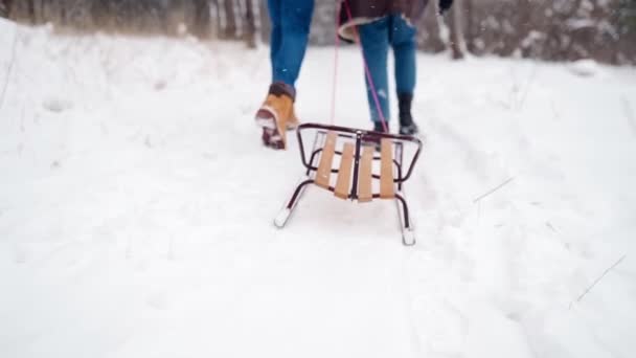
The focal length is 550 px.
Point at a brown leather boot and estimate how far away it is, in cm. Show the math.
Pixel: (277, 115)
Edges: (272, 147), (282, 83)
Span in the image = √((282 − 272)² + (147 − 83)²) = 65 px
Actual span ≈ 23.4 cm
Depth = focal length × actual span / span in the image = 550 × 23.4 / 65 = 198.0 cm
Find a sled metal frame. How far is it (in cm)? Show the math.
Pixel: (357, 161)
Edges: (301, 159), (408, 178)
Span in the image = √((408 − 301)² + (178 − 159)²) = 109 px
Actual span ≈ 33.4 cm
Depth = focal length × actual span / span in the image = 550 × 33.4 / 109 = 168.5 cm
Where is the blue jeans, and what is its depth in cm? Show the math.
Pixel: (379, 59)
Edges: (386, 120), (390, 15)
Span in the image = √((390 − 386)² + (120 − 15)²) = 105 px
Actual span ≈ 43.2 cm
Depth = focal length × actual span / span in the image = 550 × 43.2 / 105 = 226.3 cm
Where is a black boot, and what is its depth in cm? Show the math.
Pixel: (406, 114)
Edges: (403, 93), (409, 134)
Span in the image = √((409 − 403)² + (134 − 93)²) = 41 px
Actual span ≈ 17.6 cm
Depth = focal length × actual span / span in the image = 550 × 17.6 / 41 = 236.1 cm
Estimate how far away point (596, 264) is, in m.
1.45
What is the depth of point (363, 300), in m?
1.37
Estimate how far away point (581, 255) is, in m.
1.49
